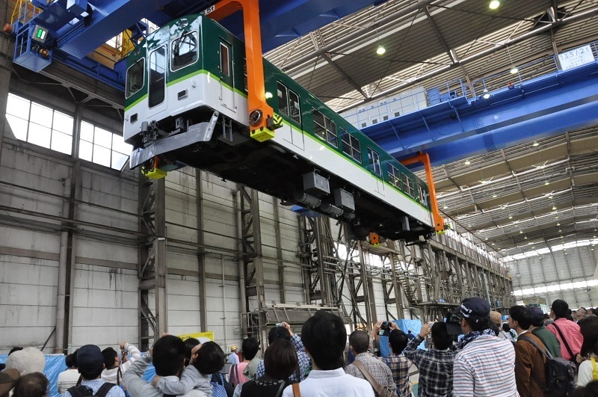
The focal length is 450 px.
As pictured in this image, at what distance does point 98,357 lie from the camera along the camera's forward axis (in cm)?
349

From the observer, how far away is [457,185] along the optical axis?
33844 mm

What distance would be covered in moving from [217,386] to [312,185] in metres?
6.00

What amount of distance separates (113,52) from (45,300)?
315 inches

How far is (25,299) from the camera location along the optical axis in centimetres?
1176

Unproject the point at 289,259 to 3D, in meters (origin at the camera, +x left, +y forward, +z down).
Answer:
(0.44, 21.31, 2.84)

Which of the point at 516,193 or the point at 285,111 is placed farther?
the point at 516,193

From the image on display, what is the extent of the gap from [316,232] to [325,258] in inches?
54.2

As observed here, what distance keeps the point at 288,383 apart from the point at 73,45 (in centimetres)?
1076

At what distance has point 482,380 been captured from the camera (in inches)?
127

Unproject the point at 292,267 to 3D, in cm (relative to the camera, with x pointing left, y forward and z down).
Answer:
(30, 2133, 323)

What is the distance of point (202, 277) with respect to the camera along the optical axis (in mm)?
16562

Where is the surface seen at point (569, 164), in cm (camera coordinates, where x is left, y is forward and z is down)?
(-1990, 3341, -248)

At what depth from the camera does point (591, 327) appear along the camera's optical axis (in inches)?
144

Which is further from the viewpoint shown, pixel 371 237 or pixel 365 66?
pixel 365 66

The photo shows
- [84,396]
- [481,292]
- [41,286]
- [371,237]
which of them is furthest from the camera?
[481,292]

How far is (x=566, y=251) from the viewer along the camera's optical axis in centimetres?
6100

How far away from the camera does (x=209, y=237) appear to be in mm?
17375

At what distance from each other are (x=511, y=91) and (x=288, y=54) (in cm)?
934

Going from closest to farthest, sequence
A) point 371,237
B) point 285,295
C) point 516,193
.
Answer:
point 371,237, point 285,295, point 516,193

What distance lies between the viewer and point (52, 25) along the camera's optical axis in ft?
36.0

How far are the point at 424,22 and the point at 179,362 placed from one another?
1836cm

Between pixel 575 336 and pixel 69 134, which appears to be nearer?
pixel 575 336
